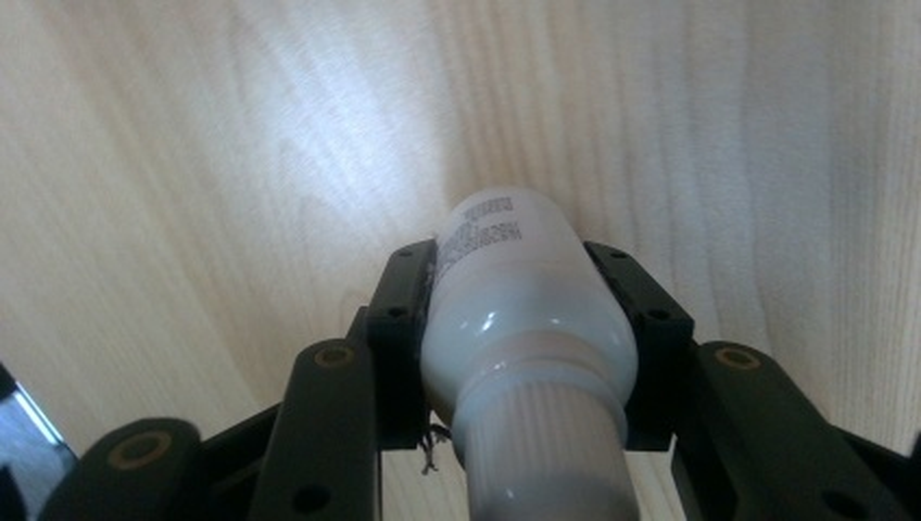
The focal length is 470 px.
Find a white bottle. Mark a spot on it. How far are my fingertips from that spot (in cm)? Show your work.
Where the fingertips would meet: pixel (496, 296), depth ≈ 11.2 cm
White bottle: pixel (528, 348), depth ≈ 6.6 cm
Ahead = object depth - fingertip depth = 6.6 - 11.2 = -4.6 cm
Right of the fingertips ≈ 0.1 cm
Down from the fingertips ≈ 0.4 cm
Straight-line distance = sqrt(ahead^2 + right^2 + down^2) = sqrt((-4.6)^2 + 0.1^2 + 0.4^2) = 4.6 cm
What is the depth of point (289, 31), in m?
0.111
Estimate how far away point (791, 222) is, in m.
0.122
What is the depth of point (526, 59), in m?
0.110
